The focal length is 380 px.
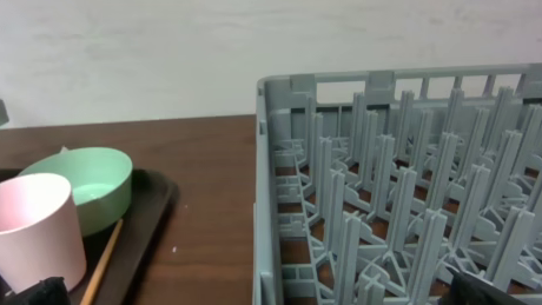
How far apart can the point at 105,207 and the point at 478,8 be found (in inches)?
22.37

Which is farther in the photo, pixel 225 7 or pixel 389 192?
pixel 225 7

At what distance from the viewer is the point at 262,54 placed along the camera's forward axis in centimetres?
58.4

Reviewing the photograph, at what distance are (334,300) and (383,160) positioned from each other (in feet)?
0.455

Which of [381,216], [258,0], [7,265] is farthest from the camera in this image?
[258,0]

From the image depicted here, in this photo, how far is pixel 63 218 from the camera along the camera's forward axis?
0.266 m

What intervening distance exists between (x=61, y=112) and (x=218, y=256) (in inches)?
16.98

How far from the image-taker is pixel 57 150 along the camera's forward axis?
0.534 meters

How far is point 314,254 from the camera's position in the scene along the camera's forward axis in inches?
13.17

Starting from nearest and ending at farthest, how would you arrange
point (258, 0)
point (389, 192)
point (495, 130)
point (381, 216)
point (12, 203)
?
point (12, 203)
point (381, 216)
point (389, 192)
point (495, 130)
point (258, 0)

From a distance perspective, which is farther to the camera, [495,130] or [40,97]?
[40,97]

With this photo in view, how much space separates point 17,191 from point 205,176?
206mm

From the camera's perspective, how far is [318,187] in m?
0.403

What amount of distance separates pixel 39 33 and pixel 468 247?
0.611 m

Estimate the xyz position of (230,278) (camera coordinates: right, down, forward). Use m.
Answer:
(-0.034, 0.105, 0.314)

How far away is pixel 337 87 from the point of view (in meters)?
0.616

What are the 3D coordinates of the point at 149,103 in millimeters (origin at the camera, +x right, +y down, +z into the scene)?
(-197, -79, 608)

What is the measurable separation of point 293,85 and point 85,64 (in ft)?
1.095

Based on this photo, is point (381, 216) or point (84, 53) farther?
point (84, 53)

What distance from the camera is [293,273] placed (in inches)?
12.39

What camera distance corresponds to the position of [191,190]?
17.02 inches

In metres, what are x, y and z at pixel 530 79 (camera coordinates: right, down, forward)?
(0.288, -0.081, 0.442)

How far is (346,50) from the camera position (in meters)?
0.588
